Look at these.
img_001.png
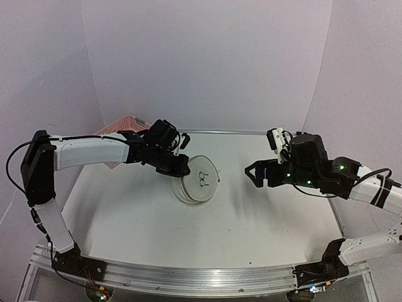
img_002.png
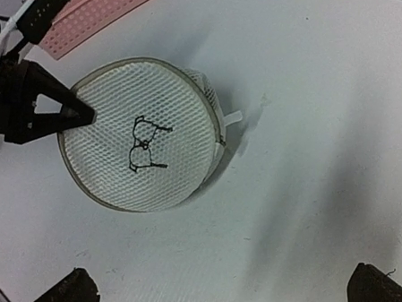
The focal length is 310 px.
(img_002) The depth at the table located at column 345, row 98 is 0.36 metres.
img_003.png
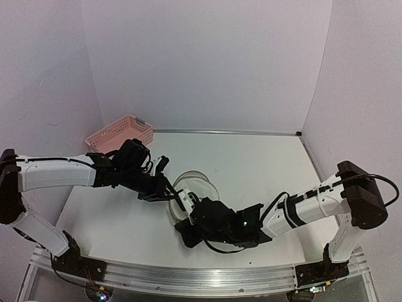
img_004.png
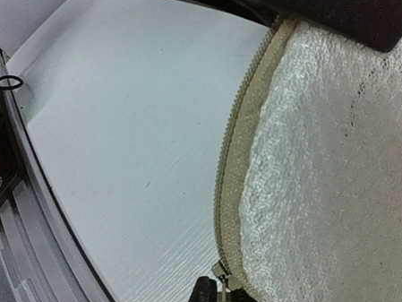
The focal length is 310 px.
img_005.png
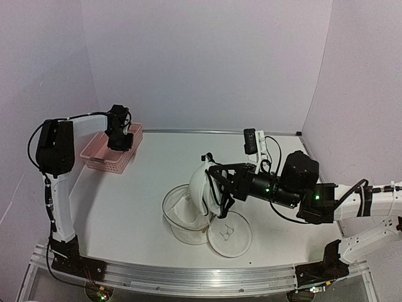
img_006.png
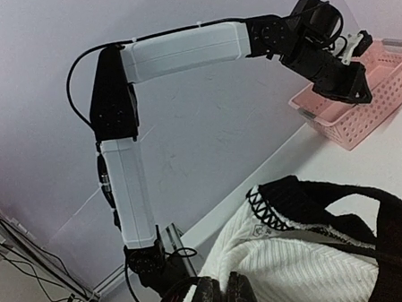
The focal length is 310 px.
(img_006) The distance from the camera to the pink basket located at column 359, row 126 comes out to 0.55 metres.
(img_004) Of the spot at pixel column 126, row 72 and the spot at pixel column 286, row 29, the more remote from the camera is the spot at pixel column 126, row 72.
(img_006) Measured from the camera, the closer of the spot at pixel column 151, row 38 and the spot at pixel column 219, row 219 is the spot at pixel column 151, row 38.
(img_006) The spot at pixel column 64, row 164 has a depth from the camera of 0.65 metres.
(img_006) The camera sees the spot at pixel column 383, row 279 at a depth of 0.08 metres.
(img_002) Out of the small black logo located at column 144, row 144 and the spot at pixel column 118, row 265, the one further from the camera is the spot at pixel column 118, row 265.
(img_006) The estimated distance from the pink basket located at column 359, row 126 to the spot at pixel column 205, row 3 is 0.43 metres.
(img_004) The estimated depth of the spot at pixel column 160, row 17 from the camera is 0.32 metres.
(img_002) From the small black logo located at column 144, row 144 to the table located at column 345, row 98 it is 0.25 metres.
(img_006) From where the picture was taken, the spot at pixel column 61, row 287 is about 0.71 metres away.
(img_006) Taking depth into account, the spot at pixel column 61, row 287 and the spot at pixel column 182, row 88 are 0.60 metres apart.
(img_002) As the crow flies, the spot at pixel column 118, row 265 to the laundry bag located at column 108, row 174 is 0.13 metres.
